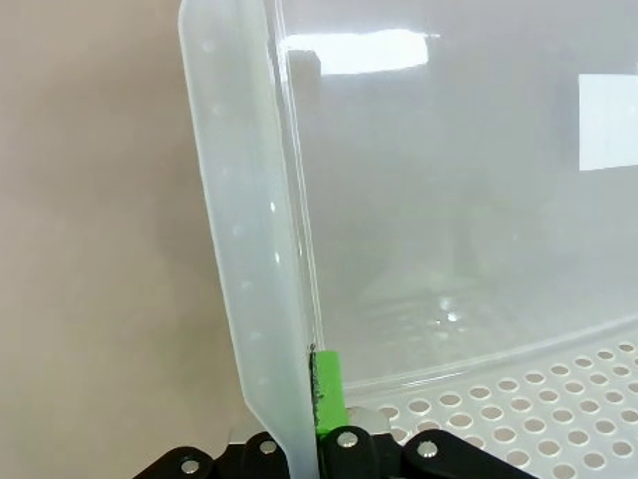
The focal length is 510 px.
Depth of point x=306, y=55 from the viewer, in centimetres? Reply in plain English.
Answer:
The z-distance from the camera to point x=306, y=55 is 16.4 cm.
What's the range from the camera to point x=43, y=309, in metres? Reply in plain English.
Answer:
Along the camera's viewing axis, point x=43, y=309 is 0.190 m out.
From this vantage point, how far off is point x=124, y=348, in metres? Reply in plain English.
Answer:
The camera sees point x=124, y=348 at a depth of 0.197 m.
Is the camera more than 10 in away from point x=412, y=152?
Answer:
No.
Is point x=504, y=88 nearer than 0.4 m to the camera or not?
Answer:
Yes.
